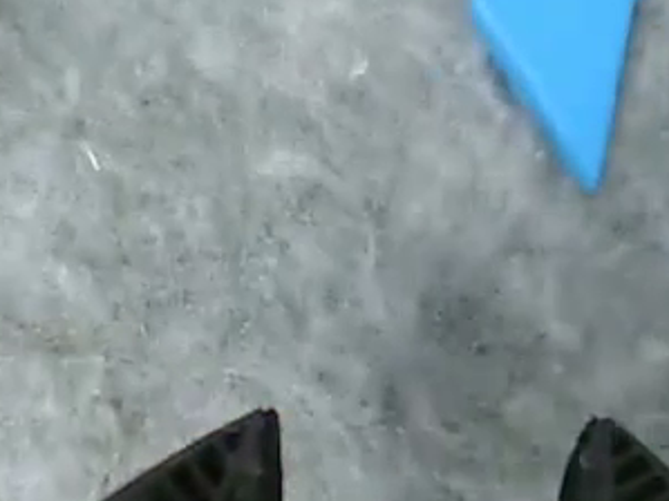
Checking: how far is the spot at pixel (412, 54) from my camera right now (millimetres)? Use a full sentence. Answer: Relative to the camera, the spot at pixel (412, 54) sits at a depth of 156 mm.
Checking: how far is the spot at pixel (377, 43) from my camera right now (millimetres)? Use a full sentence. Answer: Relative to the camera, the spot at pixel (377, 43) sits at a depth of 156 mm.
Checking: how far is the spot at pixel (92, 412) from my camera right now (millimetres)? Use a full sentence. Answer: Relative to the camera, the spot at pixel (92, 412) sits at a depth of 156 mm.
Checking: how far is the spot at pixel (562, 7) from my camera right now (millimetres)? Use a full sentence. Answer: Relative to the camera, the spot at pixel (562, 7) sits at a depth of 150 mm.
